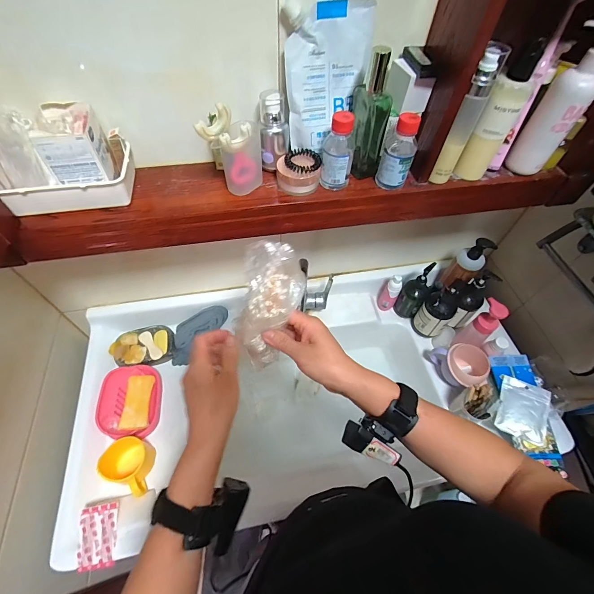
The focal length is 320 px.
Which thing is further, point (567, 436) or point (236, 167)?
point (567, 436)

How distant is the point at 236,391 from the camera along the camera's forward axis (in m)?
0.378

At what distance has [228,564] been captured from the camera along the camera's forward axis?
3.733ft

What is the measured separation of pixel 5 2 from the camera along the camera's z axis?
350mm

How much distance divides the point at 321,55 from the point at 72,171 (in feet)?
1.155

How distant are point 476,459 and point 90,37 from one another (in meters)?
0.685

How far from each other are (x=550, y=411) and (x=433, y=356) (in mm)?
251

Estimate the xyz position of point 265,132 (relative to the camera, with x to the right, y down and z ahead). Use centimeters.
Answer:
(-4.5, -23.7, 45.7)

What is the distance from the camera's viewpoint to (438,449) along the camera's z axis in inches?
14.35

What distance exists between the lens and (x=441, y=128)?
1.424ft

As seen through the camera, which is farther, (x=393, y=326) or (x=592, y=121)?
(x=393, y=326)

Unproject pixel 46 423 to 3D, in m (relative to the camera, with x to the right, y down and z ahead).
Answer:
(-0.504, 0.256, 0.638)

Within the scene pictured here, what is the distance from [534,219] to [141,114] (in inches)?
30.62

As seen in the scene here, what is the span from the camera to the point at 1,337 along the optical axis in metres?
0.619

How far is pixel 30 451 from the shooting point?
59.4 centimetres

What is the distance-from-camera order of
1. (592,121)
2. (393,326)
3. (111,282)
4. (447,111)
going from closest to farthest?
(447,111)
(592,121)
(111,282)
(393,326)

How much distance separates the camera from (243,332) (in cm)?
38.8

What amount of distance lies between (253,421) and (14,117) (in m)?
0.711

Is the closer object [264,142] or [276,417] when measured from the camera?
[264,142]

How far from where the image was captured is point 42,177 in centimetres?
44.2

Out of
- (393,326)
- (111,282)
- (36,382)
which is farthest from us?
(393,326)

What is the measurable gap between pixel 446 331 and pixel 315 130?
0.619 m

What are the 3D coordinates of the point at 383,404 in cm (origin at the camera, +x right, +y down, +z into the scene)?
(10.1, 12.5, 36.8)
